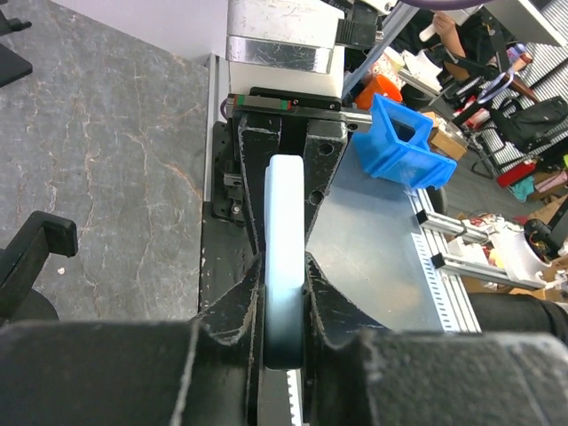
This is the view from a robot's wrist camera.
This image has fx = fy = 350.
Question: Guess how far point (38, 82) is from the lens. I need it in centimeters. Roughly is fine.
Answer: approx. 47 centimeters

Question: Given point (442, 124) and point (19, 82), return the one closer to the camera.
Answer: point (19, 82)

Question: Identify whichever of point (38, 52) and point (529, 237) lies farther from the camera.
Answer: point (529, 237)

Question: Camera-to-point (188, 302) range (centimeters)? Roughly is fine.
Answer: approx. 42 centimeters

